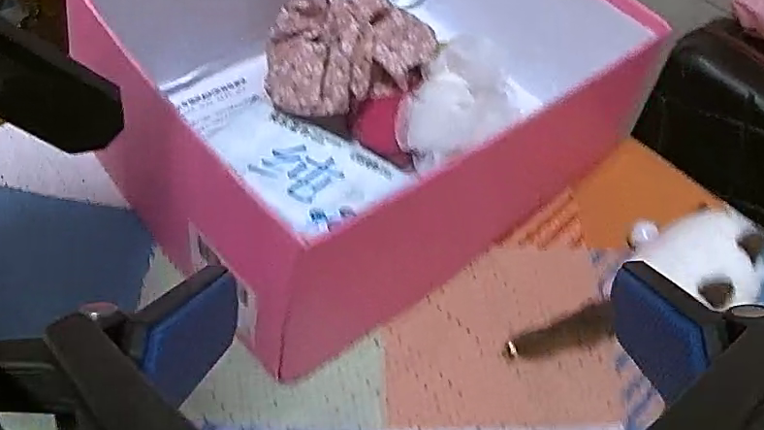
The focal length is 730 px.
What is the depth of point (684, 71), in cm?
95.0
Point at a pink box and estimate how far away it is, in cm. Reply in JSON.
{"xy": [156, 16], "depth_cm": 39.3}
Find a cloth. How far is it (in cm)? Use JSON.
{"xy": [334, 50], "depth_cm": 41.0}
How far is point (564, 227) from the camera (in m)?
0.43
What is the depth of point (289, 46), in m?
0.42
